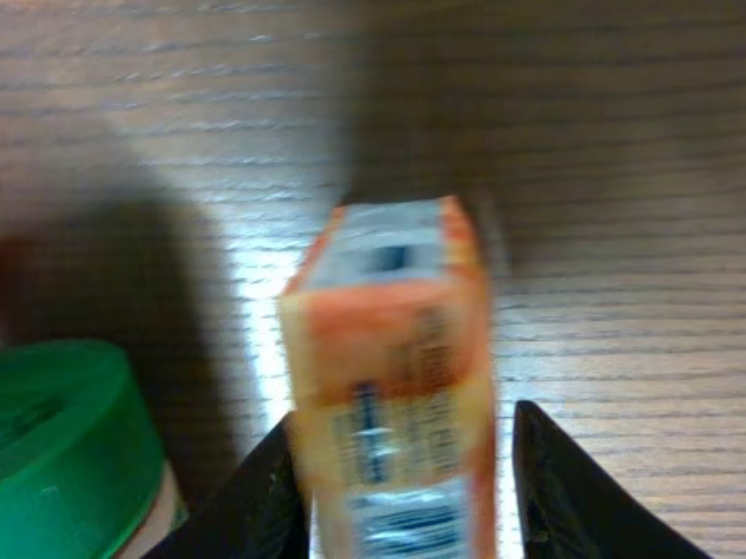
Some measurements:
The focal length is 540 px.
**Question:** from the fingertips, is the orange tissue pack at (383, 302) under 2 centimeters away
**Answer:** No.

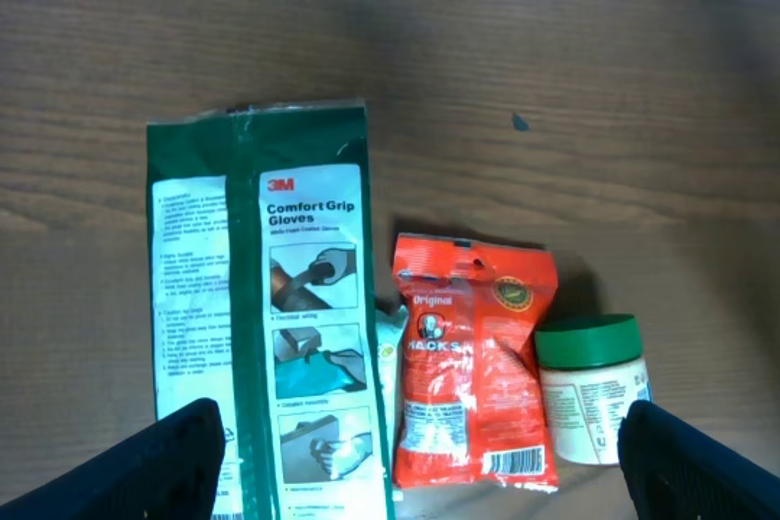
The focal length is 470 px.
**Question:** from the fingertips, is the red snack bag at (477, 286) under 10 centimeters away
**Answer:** No.

